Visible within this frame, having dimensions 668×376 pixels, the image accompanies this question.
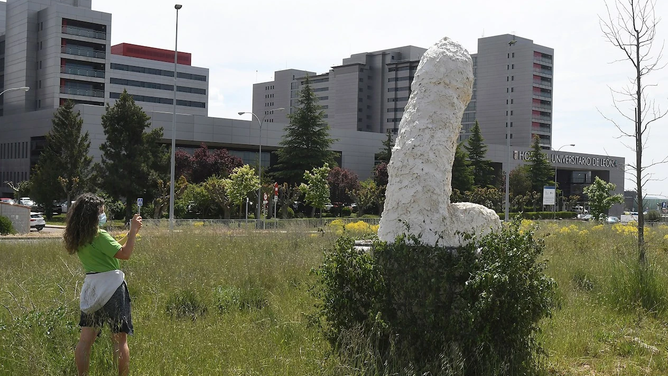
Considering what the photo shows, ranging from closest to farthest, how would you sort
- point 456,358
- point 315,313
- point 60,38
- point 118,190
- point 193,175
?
1. point 456,358
2. point 315,313
3. point 118,190
4. point 193,175
5. point 60,38

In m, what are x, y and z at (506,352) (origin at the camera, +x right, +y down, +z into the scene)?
(1.53, 1.46, 5.21)

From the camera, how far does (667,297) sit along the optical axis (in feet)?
26.7

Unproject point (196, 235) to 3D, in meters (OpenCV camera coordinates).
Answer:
(-3.40, 1.17, 14.57)

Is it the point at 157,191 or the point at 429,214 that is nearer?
the point at 429,214

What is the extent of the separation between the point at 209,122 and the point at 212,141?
1773mm

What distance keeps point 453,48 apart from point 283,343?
3.79 metres

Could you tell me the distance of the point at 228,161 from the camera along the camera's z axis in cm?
4784

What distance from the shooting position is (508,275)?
4997 millimetres

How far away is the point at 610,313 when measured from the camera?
310 inches

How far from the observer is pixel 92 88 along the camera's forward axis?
66.6 meters

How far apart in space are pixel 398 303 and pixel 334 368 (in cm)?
85

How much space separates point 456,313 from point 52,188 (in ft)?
142

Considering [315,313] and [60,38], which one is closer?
[315,313]

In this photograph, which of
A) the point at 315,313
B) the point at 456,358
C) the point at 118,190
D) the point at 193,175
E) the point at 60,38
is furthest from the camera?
the point at 60,38

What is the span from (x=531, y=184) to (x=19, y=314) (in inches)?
2643

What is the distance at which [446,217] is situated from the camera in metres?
6.10

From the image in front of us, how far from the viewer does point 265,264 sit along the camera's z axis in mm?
9736

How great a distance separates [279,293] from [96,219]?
3.95 m

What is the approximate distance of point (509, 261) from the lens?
16.7 ft

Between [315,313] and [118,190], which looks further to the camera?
[118,190]

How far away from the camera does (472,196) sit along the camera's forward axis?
57.8m

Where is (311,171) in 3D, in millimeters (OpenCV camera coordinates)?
(-2067, -1474, 52811)
